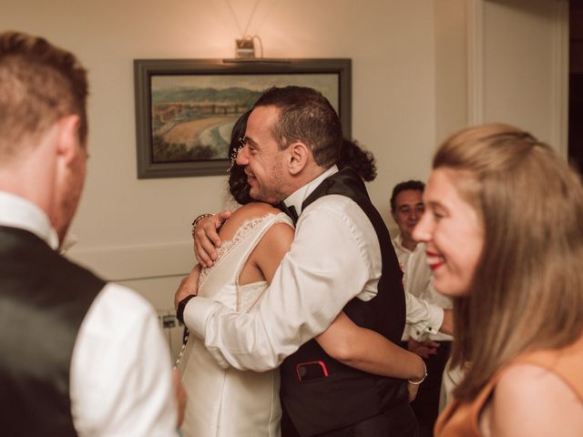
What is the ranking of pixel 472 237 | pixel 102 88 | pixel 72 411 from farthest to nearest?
pixel 102 88 > pixel 472 237 > pixel 72 411

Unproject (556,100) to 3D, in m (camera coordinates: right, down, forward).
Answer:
(1.64, -0.73, 4.46)

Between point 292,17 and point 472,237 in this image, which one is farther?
point 292,17

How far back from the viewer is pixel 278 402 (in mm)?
2186

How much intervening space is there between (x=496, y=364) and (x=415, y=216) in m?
3.11

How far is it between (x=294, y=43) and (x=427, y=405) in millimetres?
2275

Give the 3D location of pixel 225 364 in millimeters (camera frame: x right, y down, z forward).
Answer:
(-183, 405, 1993)

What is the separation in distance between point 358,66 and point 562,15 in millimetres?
1278

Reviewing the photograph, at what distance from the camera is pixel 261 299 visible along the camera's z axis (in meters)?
1.95

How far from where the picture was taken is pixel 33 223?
1.10 metres

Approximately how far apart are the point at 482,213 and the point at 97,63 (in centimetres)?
328

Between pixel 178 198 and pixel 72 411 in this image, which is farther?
pixel 178 198

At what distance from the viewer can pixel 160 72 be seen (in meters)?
4.14

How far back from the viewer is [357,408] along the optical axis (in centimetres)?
203

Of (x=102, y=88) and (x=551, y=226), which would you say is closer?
(x=551, y=226)

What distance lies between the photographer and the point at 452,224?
129cm

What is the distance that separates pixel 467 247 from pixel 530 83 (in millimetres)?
3457

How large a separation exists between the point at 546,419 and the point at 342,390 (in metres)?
0.95

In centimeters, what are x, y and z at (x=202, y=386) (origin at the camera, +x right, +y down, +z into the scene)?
(-26, 50, 213)

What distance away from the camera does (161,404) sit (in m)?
1.09

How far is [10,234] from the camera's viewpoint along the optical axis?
1.08 meters

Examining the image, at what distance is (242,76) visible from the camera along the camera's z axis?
14.2 ft

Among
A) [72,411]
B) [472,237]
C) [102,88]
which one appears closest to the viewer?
[72,411]
